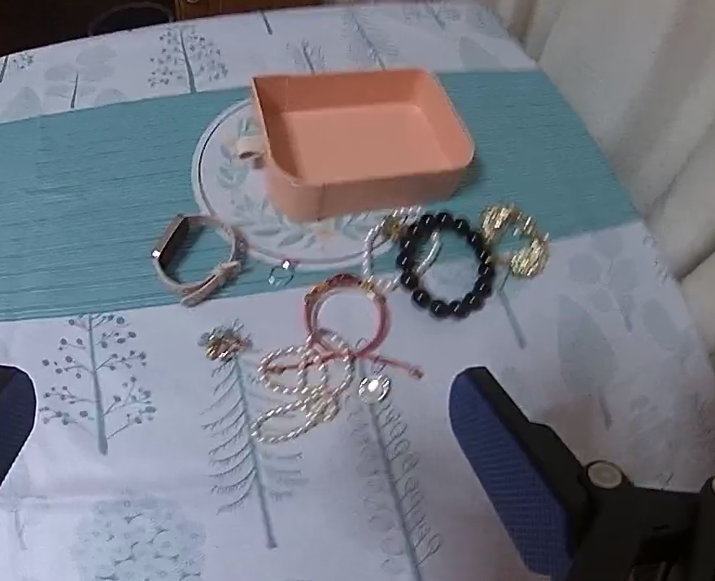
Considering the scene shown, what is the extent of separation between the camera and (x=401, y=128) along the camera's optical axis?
506 millimetres

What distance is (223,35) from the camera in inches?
21.33

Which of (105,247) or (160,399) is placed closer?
(160,399)

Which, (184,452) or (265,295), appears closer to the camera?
(184,452)

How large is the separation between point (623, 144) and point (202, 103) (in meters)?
0.497

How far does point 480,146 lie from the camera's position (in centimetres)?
51.4

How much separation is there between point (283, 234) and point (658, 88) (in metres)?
0.445

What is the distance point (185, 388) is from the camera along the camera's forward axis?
34.9 centimetres

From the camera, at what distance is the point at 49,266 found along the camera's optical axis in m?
0.368

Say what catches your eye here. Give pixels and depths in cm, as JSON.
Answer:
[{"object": "table", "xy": [624, 440], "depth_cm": 38.7}]

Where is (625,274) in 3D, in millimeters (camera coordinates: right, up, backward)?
(283, 6, -470)

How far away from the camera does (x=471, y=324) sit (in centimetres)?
41.5

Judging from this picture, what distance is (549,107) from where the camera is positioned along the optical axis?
57.2cm

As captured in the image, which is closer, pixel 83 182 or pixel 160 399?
pixel 160 399

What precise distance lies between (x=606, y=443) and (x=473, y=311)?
0.173m

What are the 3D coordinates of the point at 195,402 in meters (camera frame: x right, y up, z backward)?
(-0.114, -0.084, -0.346)

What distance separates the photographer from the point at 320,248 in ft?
1.389

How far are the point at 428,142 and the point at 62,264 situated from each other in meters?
0.375
